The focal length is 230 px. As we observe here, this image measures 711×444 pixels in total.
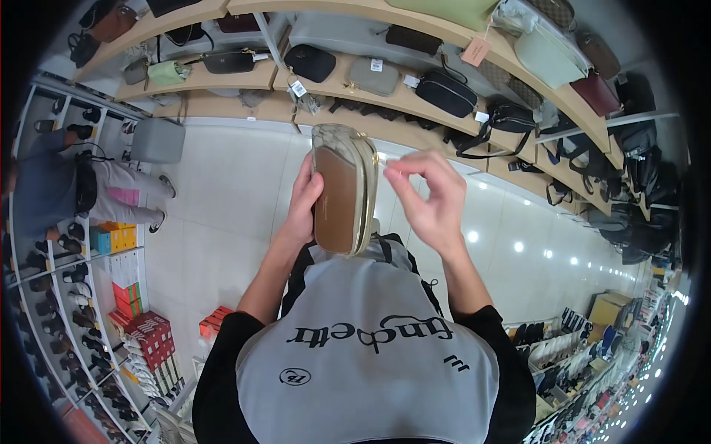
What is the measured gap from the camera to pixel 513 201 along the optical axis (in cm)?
166.8

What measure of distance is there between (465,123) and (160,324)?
250.6 centimetres

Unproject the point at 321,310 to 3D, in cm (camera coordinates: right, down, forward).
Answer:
(-3.6, 12.5, 29.6)

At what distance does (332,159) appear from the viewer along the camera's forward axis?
0.275m

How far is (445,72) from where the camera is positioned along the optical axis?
25.96 inches

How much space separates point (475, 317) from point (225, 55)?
1.085m

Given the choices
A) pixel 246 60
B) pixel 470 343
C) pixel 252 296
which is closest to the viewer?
pixel 470 343

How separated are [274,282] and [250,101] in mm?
1085

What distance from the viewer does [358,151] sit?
26.0cm

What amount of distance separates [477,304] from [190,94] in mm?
1788

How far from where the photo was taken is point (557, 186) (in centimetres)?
118.4

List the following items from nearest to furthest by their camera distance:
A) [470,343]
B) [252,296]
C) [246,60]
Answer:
1. [470,343]
2. [252,296]
3. [246,60]

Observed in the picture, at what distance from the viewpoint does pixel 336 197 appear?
29.5cm

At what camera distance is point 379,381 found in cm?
16.8

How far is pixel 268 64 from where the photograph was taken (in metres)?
0.709

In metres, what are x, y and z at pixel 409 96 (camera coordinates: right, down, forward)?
(0.232, -0.469, 0.747)

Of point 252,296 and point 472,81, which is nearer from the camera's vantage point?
point 252,296

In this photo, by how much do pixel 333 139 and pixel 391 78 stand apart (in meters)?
0.629

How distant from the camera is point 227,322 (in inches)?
13.61

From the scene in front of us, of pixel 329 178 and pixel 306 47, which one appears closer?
pixel 329 178

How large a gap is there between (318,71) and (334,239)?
684 millimetres

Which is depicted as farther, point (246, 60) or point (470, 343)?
point (246, 60)

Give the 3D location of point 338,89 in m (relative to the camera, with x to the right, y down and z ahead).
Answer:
(-0.035, -0.482, 0.742)
